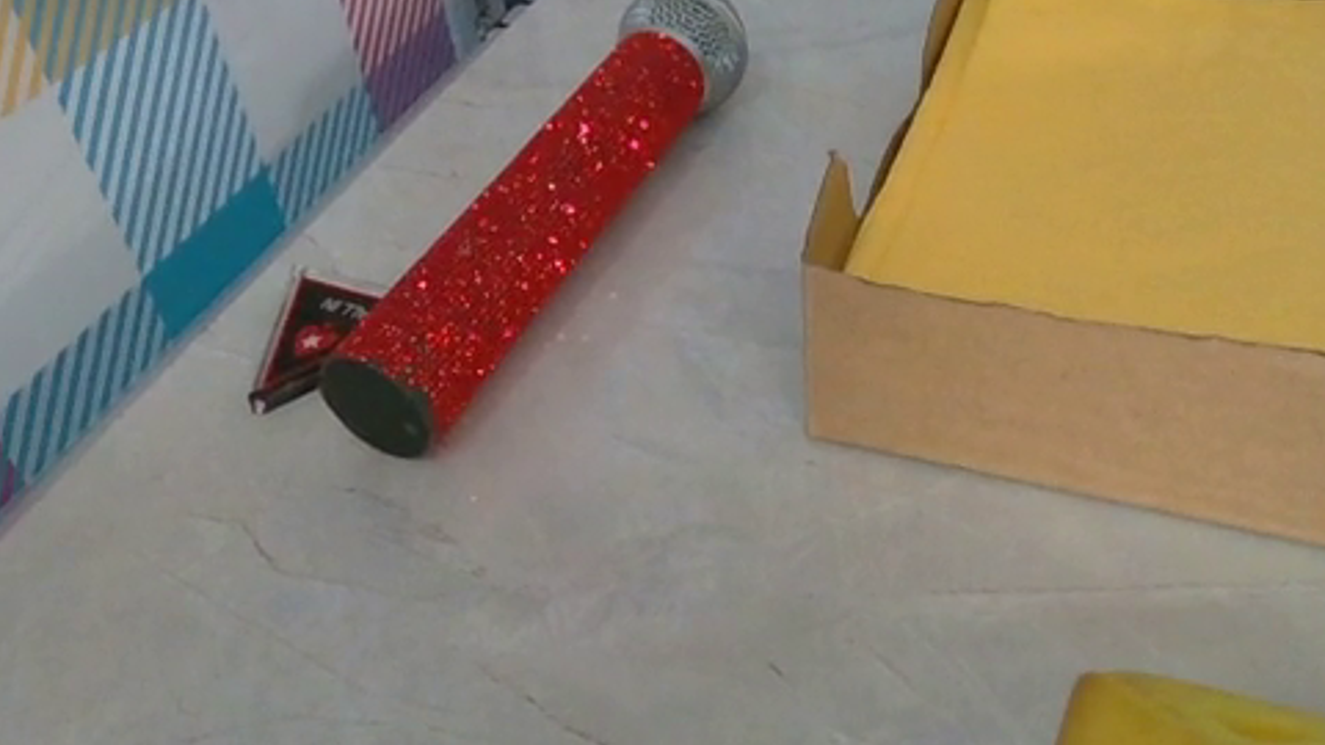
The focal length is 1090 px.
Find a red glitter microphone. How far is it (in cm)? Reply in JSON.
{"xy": [401, 379], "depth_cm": 28.8}
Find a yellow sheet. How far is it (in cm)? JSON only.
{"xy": [1133, 153], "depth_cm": 30.5}
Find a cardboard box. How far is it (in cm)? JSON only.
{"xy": [1254, 437], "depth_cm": 22.0}
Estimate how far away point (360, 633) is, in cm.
26.6
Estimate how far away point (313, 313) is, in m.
0.362
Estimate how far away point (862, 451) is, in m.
0.280
